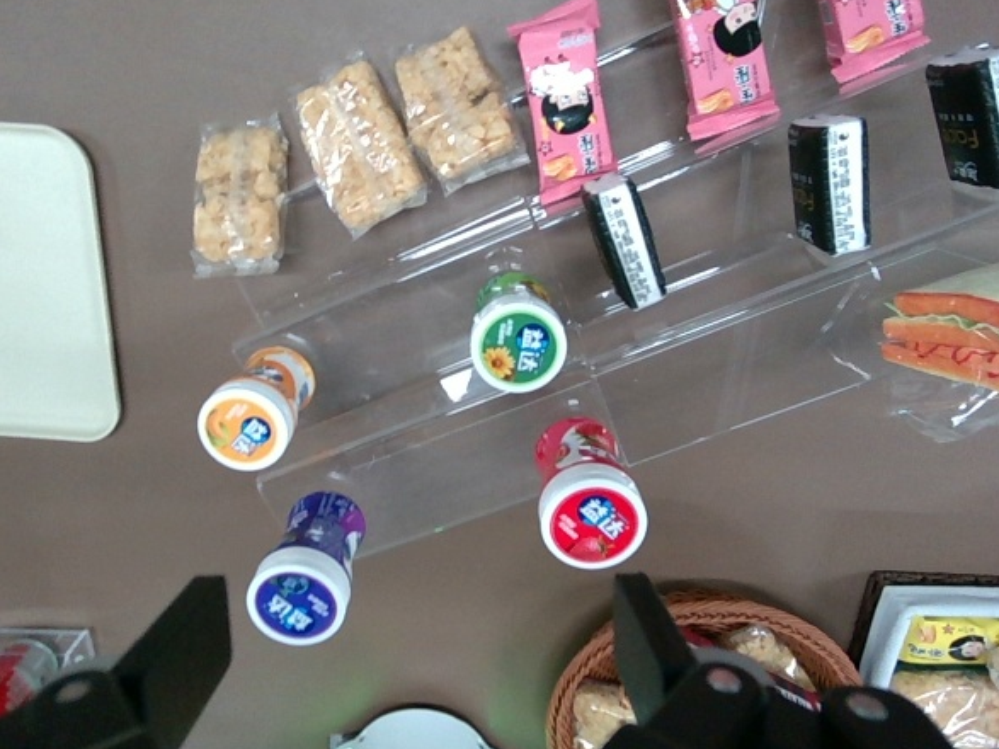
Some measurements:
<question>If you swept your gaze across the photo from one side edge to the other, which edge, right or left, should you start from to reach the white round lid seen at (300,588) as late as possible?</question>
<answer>Right</answer>
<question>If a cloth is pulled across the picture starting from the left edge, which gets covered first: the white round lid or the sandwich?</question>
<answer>The white round lid</answer>
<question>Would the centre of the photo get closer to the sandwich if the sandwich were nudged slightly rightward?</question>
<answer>No</answer>
